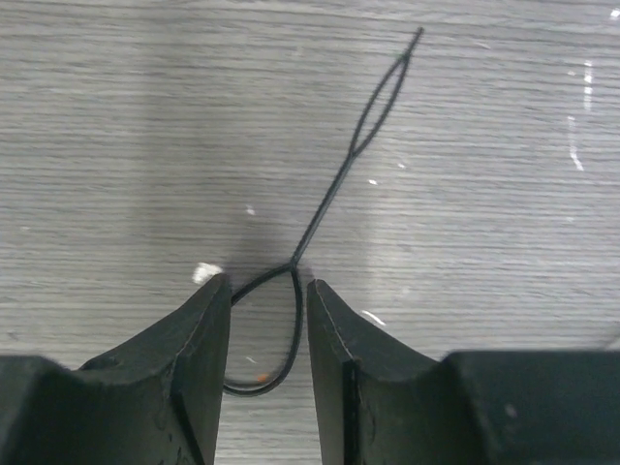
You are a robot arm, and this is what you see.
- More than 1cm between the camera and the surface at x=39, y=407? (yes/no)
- Yes.
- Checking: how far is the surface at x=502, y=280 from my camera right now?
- Roughly 16.6cm.
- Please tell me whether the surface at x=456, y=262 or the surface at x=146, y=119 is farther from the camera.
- The surface at x=456, y=262.
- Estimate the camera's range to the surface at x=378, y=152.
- Roughly 15.1cm.
